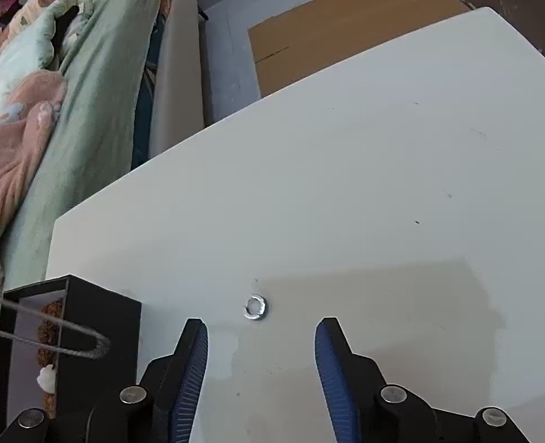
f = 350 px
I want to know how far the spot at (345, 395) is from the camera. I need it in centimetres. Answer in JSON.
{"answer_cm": 8.0}
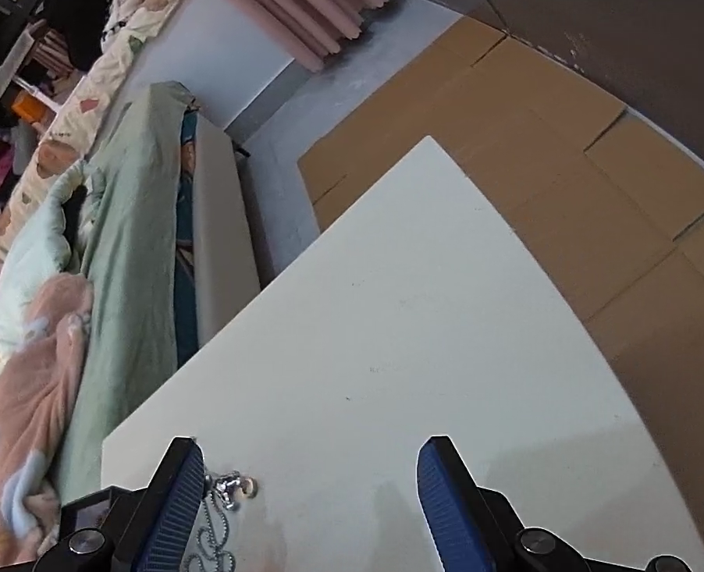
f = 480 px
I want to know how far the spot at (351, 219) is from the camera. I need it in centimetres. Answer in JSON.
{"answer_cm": 33.0}
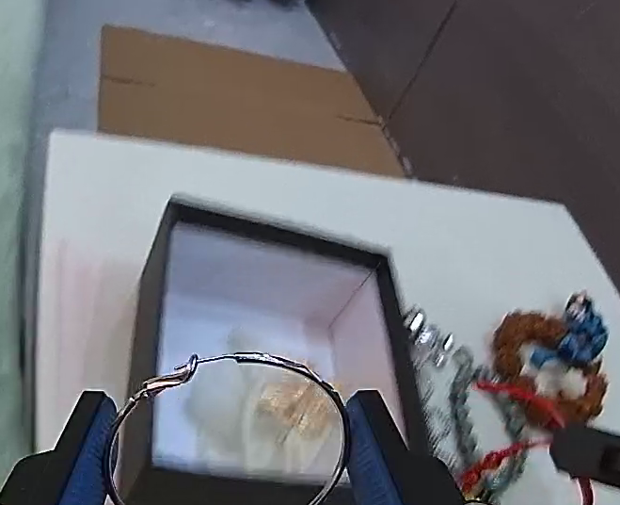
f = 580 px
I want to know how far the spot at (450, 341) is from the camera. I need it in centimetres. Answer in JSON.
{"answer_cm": 32.9}
